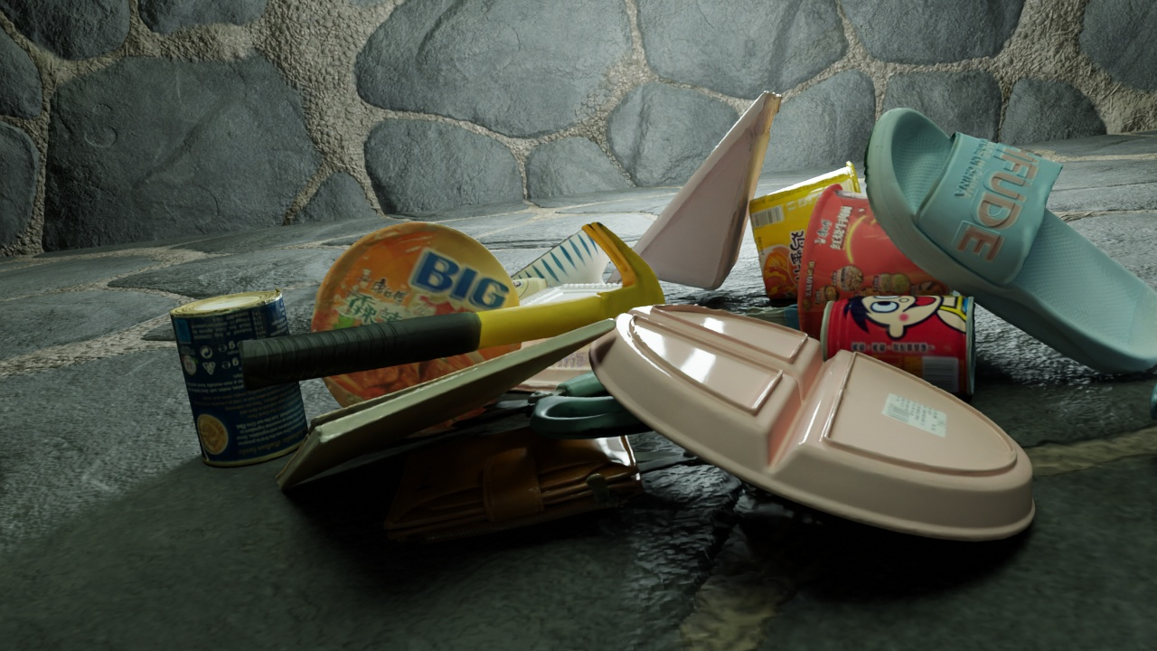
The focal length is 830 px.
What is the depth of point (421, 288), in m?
0.573
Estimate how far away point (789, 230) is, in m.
0.807
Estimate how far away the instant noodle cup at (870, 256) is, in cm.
65.9
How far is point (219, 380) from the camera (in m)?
0.553
